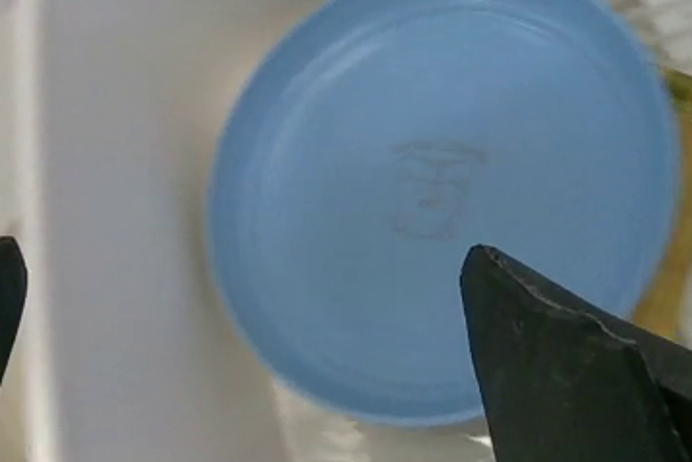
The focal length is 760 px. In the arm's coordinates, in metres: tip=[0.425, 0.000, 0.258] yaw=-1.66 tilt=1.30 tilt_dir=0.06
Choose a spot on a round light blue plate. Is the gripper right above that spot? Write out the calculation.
Round light blue plate: at (437, 186)
Spot straight below the gripper: (505, 382)
Error right in the image: about -0.009 m
Error up in the image: about 0.078 m
Image right, in the arm's axes = (cos(yaw), sin(yaw)) = (cos(-1.66), sin(-1.66)) = (-0.089, -0.996)
Image up, in the arm's axes = (-sin(yaw), cos(yaw)) = (0.996, -0.089)
Move = error right * image right + error up * image up = -0.009 * (-0.089, -0.996) + 0.078 * (0.996, -0.089) = (0.078, 0.002) m
New position = tip + move = (0.425, 0.000) + (0.078, 0.002) = (0.503, 0.002) m
Length of the move = sqrt(0.078^2 + 0.002^2) = 0.078 m
Lined up (within 0.02 m)? 0.078 >= 0.02, so no
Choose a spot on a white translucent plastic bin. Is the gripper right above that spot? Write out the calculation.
White translucent plastic bin: at (118, 283)
Spot straight below the gripper: (505, 382)
Error right in the image: about -0.122 m
Error up in the image: about 0.033 m
Image right, in the arm's axes = (cos(yaw), sin(yaw)) = (cos(-1.66), sin(-1.66)) = (-0.089, -0.996)
Image up, in the arm's axes = (-sin(yaw), cos(yaw)) = (0.996, -0.089)
Move = error right * image right + error up * image up = -0.122 * (-0.089, -0.996) + 0.033 * (0.996, -0.089) = (0.044, 0.119) m
New position = tip + move = (0.425, 0.000) + (0.044, 0.119) = (0.469, 0.119) m
Length of the move = sqrt(0.044^2 + 0.119^2) = 0.127 m
Lined up (within 0.02 m)? 0.127 >= 0.02, so no
